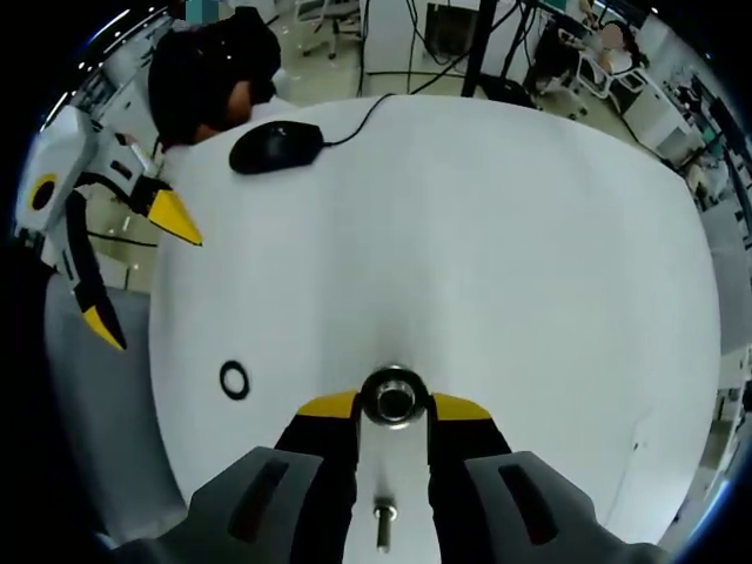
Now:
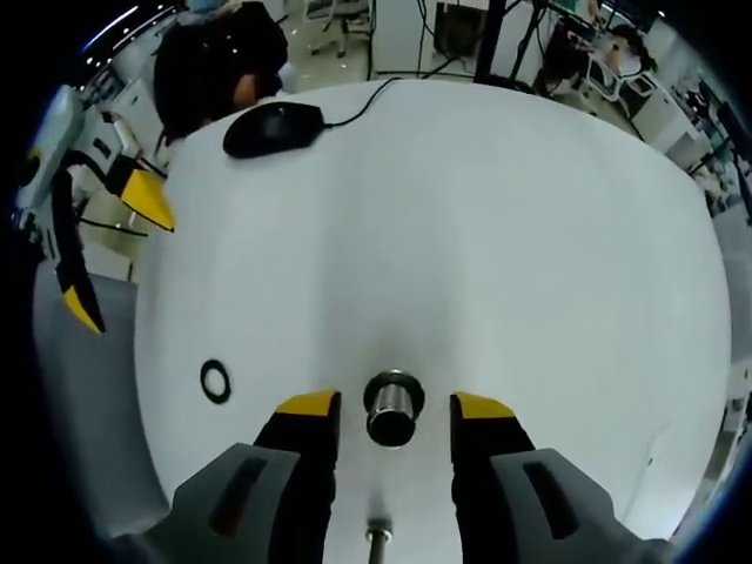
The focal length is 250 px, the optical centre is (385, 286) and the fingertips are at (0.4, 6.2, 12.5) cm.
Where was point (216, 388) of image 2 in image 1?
[234, 386]
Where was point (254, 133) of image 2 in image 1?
[258, 152]
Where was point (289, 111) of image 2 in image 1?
[290, 131]
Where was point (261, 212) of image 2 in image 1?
[271, 227]
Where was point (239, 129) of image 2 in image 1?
[243, 148]
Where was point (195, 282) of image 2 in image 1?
[211, 290]
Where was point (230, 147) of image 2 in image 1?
[236, 164]
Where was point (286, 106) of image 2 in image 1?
[286, 125]
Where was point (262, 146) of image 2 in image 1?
[266, 164]
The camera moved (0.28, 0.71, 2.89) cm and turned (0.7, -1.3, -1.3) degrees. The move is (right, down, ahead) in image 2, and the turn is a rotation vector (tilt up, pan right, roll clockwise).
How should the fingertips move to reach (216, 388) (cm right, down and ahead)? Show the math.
Same point in image 1: (234, 386)
Lens distortion: too large to triangulate
Depth ≈ 15.1 cm
Right of the camera ≈ -13.3 cm
Down from the camera ≈ 8.0 cm
From the fingertips = (right, down, depth) − fingertips = (-13.3, 8.0, 15.1) − (0.4, 6.2, 12.5) = (-13.7, 1.8, 2.6) cm
Between the fingers? no
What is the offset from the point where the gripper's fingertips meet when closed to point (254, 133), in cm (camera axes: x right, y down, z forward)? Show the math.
Same point in image 1: (258, 152)
Lens distortion: too large to triangulate
Depth ≈ 17.7 cm
Right of the camera ≈ -12.2 cm
Down from the camera ≈ -14.4 cm
From the fingertips = (right, down, depth) − fingertips = (-12.2, -14.4, 17.7) − (0.4, 6.2, 12.5) = (-12.6, -20.6, 5.2) cm
Between the fingers? no
